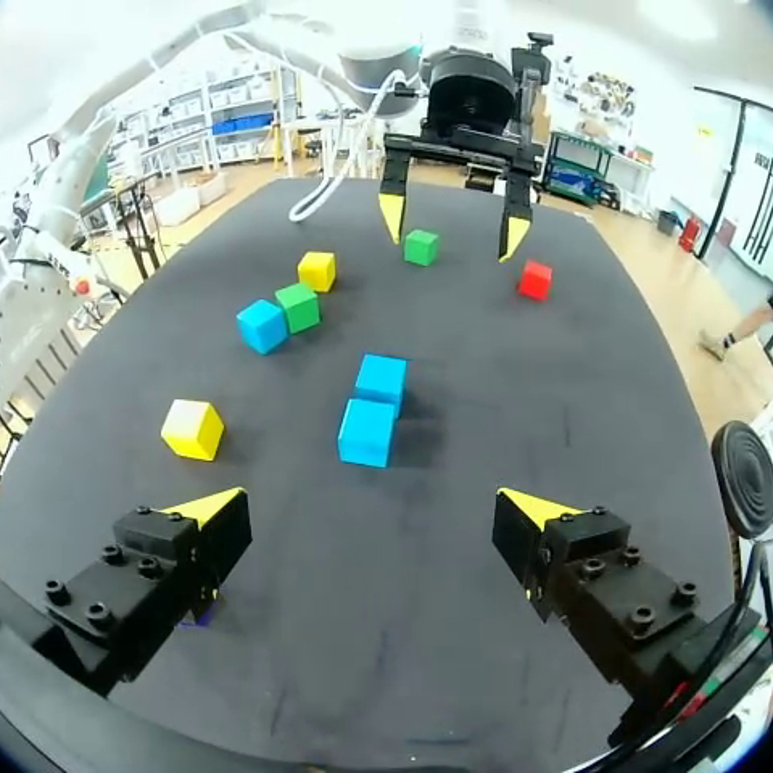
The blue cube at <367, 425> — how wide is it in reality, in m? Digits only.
0.031
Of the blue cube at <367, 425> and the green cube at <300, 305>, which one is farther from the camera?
green cube
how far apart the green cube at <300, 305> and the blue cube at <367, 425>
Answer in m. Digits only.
0.135
